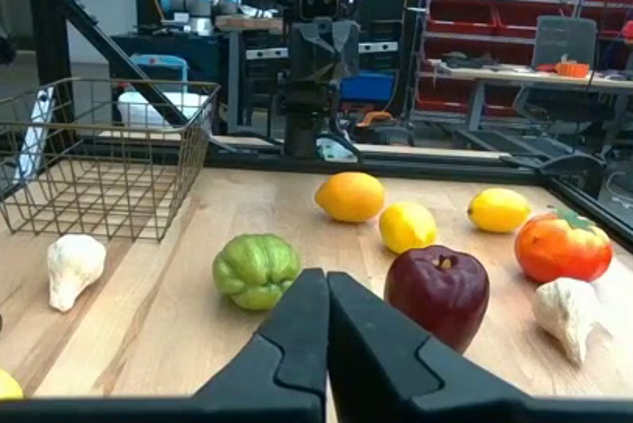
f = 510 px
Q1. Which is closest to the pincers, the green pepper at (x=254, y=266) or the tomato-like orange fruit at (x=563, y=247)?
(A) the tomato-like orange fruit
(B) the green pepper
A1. (B)

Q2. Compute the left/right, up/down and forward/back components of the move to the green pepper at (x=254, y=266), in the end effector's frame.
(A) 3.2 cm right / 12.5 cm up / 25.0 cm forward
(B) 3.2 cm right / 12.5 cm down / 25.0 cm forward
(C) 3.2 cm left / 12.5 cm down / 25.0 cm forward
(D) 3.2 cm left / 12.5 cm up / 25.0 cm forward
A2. (C)

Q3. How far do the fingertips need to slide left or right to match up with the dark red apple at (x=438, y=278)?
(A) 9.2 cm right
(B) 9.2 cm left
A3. (A)

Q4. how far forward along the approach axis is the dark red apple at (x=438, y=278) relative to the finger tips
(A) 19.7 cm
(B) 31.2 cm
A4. (A)

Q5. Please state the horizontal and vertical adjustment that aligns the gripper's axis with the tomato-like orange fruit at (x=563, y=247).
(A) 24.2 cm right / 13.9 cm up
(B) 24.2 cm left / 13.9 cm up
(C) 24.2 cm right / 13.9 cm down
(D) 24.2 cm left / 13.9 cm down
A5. (C)

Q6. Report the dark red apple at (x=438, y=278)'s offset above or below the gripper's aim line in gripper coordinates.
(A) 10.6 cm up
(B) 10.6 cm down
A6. (B)

